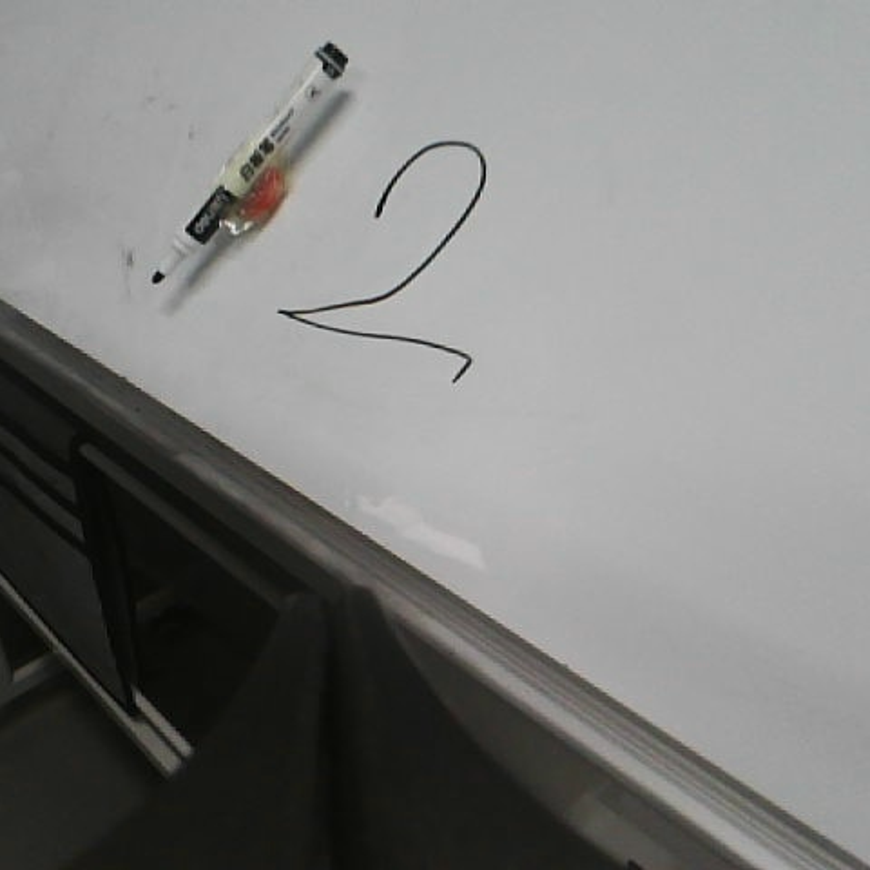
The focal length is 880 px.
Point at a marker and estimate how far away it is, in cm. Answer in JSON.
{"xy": [247, 164], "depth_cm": 40.7}
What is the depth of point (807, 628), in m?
0.247
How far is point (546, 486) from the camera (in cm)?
30.3
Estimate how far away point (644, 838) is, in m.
0.266
